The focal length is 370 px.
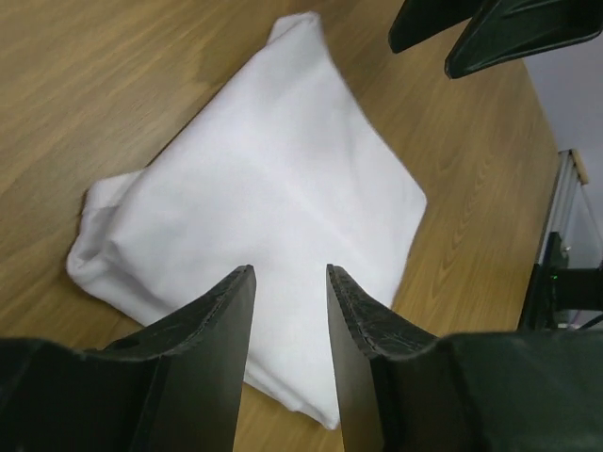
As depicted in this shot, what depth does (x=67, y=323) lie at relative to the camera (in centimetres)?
16.8

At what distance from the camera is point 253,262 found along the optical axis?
21.2cm

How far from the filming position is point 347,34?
1.040 feet

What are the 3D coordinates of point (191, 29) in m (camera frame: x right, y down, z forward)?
(-0.069, -0.123, 0.223)

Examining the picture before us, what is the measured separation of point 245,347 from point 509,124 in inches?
21.79

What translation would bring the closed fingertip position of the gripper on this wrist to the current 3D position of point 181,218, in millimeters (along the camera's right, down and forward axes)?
(-57, -23, 38)

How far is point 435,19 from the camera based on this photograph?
224mm

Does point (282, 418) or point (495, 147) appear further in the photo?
point (495, 147)

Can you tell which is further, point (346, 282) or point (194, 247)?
point (194, 247)

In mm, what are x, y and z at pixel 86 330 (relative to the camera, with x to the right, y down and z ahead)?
(-103, 47, 173)

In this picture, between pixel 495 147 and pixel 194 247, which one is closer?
pixel 194 247

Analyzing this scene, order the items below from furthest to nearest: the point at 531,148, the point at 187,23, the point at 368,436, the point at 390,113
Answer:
the point at 531,148
the point at 390,113
the point at 187,23
the point at 368,436

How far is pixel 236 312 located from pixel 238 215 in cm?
10.3

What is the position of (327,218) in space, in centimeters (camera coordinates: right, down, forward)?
(1.6, -0.8, 24.8)

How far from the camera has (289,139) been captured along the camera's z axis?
23.9cm

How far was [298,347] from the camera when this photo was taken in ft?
0.731

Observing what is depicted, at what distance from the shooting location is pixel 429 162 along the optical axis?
383 millimetres

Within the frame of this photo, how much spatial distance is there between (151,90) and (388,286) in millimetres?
205

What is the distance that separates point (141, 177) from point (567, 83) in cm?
72.0

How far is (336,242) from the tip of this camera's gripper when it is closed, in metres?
0.104

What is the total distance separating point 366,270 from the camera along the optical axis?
264 mm

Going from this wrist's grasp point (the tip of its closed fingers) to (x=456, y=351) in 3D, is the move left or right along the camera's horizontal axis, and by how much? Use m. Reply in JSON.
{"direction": "right", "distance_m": 0.020}

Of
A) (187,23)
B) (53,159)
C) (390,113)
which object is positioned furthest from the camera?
(390,113)

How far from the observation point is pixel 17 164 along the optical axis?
162mm

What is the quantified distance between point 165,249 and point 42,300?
57 mm

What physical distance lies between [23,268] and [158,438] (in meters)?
0.142

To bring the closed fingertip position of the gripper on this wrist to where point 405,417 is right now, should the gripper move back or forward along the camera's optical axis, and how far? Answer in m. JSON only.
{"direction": "back", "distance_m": 0.101}
